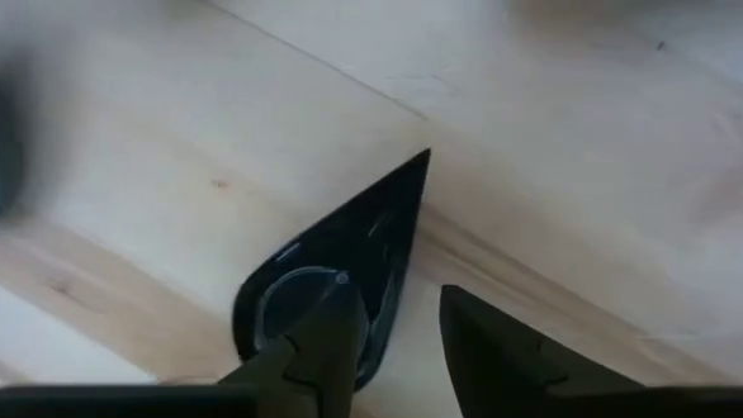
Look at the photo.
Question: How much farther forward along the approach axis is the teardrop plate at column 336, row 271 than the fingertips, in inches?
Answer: ~0.8 in.

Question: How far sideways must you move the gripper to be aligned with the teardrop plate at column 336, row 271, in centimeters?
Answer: 1.8 cm left.

